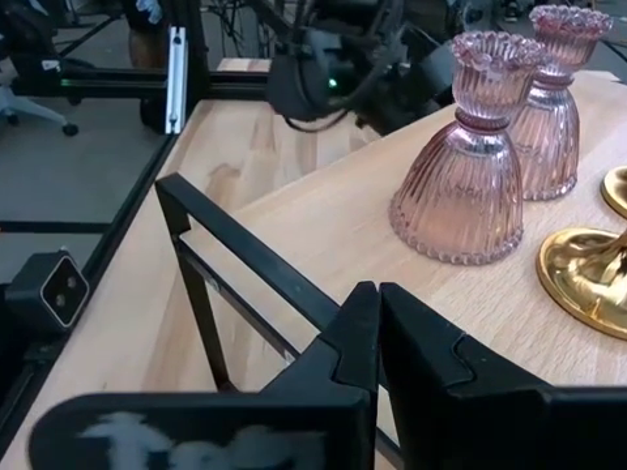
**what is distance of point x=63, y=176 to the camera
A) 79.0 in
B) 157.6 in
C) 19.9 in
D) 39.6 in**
A

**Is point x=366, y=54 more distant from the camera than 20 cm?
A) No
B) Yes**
B

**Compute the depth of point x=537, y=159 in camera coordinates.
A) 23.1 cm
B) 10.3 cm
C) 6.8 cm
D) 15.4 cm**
A

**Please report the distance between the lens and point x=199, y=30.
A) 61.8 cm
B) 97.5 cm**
A

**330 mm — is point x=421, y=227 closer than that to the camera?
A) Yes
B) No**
A

